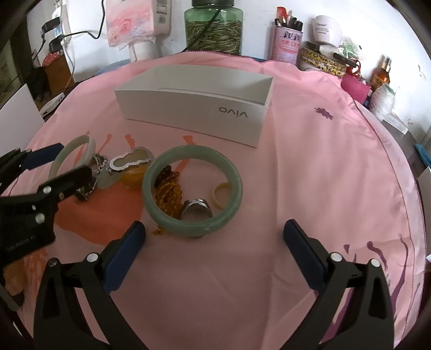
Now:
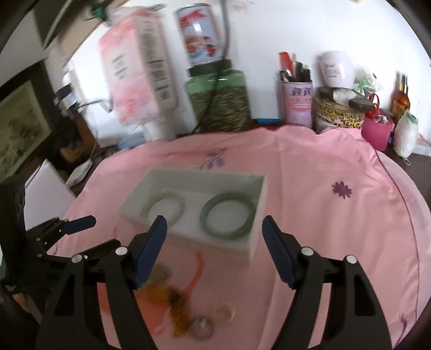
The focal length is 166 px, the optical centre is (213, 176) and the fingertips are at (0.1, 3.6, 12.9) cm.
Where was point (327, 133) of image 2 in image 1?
[311, 73]
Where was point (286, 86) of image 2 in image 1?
[279, 29]
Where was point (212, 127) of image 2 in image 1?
[203, 49]
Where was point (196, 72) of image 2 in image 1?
[199, 2]
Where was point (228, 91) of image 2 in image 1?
[226, 20]
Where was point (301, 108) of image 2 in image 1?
[288, 49]
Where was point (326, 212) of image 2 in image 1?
[312, 121]
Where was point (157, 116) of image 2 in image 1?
[151, 35]
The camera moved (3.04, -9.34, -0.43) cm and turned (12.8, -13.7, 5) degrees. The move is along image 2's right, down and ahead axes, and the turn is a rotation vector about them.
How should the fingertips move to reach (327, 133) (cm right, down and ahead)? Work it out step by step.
Match in image 1: (311, 73)
Lens distortion: too large to triangulate
Depth ≈ 22.8 cm
Right of the camera ≈ 19.5 cm
Down from the camera ≈ -7.4 cm
From the fingertips = (right, down, depth) - fingertips = (19.5, -7.4, 22.8) - (0.1, 3.6, 12.9) = (19.4, -11.0, 9.9) cm
Is that point where the fingertips would close? no
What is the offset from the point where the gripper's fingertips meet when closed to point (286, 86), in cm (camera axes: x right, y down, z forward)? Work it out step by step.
Match in image 1: (279, 29)
Lens distortion: too large to triangulate
Depth ≈ 24.0 cm
Right of the camera ≈ 12.8 cm
Down from the camera ≈ -15.9 cm
From the fingertips = (right, down, depth) - fingertips = (12.8, -15.9, 24.0) - (0.1, 3.6, 12.9) = (12.7, -19.5, 11.1) cm
Is that point where the fingertips would close? no
